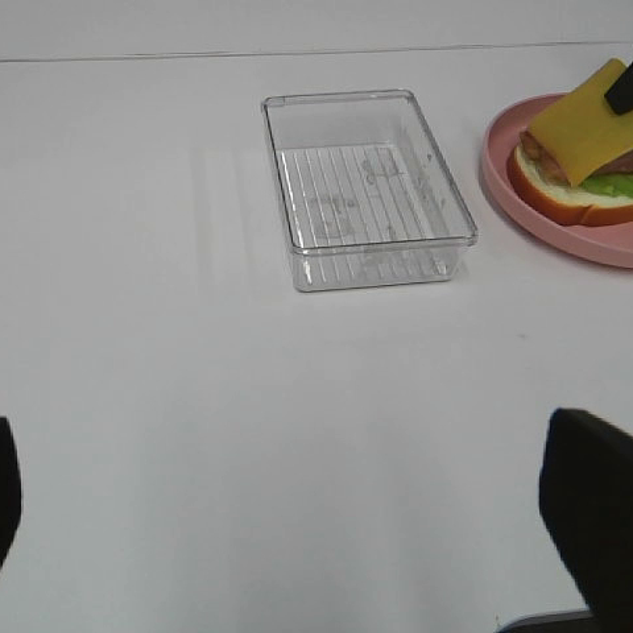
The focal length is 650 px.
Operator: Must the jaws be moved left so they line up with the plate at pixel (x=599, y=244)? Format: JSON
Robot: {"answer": false}
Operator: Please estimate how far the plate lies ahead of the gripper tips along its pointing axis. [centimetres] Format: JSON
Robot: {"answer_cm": 36.1}
